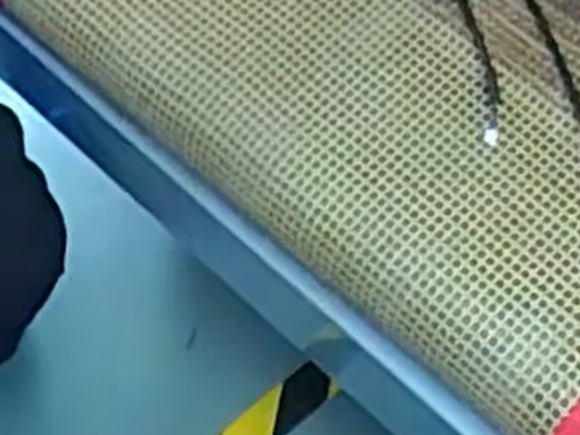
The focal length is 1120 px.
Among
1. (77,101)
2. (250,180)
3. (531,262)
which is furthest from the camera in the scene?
(77,101)

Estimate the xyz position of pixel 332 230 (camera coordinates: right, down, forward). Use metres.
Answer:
(0.019, 0.006, 0.509)

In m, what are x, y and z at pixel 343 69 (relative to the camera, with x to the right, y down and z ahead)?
(0.026, -0.069, 0.541)

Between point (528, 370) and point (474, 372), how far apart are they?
0.079ft

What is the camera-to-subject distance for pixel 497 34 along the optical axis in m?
0.53

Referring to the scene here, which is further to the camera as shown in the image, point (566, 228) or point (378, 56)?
point (378, 56)

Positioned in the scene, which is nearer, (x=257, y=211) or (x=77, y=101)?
(x=257, y=211)

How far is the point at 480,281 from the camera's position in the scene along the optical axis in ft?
1.57

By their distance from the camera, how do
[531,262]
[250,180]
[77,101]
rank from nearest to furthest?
[531,262], [250,180], [77,101]

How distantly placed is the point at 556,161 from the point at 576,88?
0.133ft

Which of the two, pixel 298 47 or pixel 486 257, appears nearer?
pixel 486 257

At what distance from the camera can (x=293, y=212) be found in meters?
0.52

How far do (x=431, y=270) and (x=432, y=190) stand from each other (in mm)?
39

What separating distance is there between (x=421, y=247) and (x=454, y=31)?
111 mm

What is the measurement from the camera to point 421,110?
0.52 meters

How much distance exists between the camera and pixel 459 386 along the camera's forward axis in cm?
47.7

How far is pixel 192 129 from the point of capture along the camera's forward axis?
1.794 feet

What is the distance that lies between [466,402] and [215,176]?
0.525 feet

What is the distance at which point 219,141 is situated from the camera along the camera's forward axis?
21.25 inches

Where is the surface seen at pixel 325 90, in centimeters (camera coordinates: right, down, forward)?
(1.8, -5.9, 53.7)

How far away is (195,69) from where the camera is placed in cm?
55.6

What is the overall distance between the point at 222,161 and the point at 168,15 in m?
0.08

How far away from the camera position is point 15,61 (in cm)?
72.9
